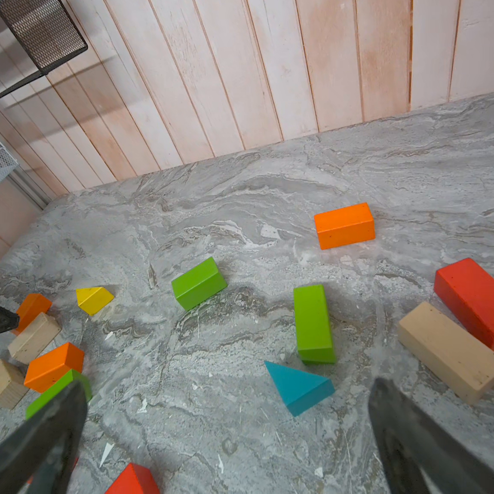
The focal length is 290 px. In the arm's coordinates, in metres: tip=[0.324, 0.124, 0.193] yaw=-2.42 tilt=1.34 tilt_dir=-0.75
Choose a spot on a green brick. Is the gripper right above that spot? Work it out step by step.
Green brick: at (313, 333)
Spot straight below the gripper: below the picture
Gap right in the picture ≈ 0.016 m
Gap up in the picture ≈ 0.098 m
Picture right, in the arm's axes = (cos(yaw), sin(yaw)) = (cos(-2.42), sin(-2.42)) = (-0.751, -0.661)
Picture up, in the arm's axes = (-sin(yaw), cos(yaw)) = (0.661, -0.751)
Move = gap right × picture right + gap up × picture up = 0.016 × (-0.751, -0.661) + 0.098 × (0.661, -0.751) = (0.053, -0.084) m
Target = tip + move = (0.324, 0.124) + (0.053, -0.084) = (0.377, 0.040) m
Length of the move = √(0.053² + (-0.084)²) = 0.099 m
Lined up (within 0.02 m)? 0.099 ≥ 0.02, so no
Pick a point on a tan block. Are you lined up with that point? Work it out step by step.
Tan block: at (448, 349)
Spot straight below the gripper: below the picture
Gap right in the picture ≈ 0.106 m
Gap up in the picture ≈ 0.066 m
Picture right, in the arm's axes = (cos(yaw), sin(yaw)) = (cos(-2.42), sin(-2.42)) = (-0.751, -0.661)
Picture up, in the arm's axes = (-sin(yaw), cos(yaw)) = (0.661, -0.751)
Move = gap right × picture right + gap up × picture up = 0.106 × (-0.751, -0.661) + 0.066 × (0.661, -0.751) = (-0.036, -0.120) m
Target = tip + move = (0.324, 0.124) + (-0.036, -0.120) = (0.288, 0.004) m
Length of the move = √((-0.036)² + (-0.120)²) = 0.125 m
Lined up (within 0.02 m)? 0.125 ≥ 0.02, so no
